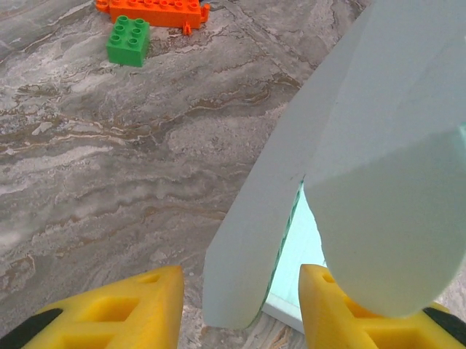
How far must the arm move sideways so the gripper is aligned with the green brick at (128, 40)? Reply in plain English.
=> Something like 10.6cm to the left.
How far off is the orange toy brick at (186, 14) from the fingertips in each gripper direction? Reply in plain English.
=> To get to the orange toy brick at (186, 14): 6.0cm to the left, 9.7cm up and 29.1cm forward.
